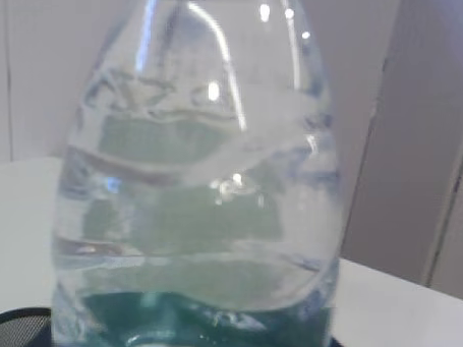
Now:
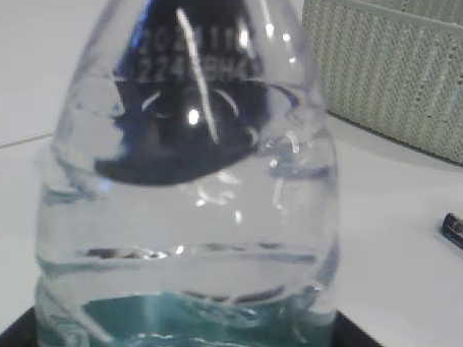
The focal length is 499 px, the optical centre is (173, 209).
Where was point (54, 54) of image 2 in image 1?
out of view
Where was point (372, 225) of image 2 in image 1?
out of view
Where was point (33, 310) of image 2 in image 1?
on the gripper
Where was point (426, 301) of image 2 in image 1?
out of view
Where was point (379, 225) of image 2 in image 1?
out of view
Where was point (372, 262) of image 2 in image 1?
out of view
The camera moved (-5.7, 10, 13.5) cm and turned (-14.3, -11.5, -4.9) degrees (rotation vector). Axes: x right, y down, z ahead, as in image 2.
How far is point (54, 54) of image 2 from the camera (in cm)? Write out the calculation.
Same point in image 1: out of view, so can't triangulate
Depth by eye ≈ 50.6 cm
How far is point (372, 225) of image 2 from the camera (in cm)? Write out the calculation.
Same point in image 1: out of view, so can't triangulate
Depth by eye ≈ 30.1 cm
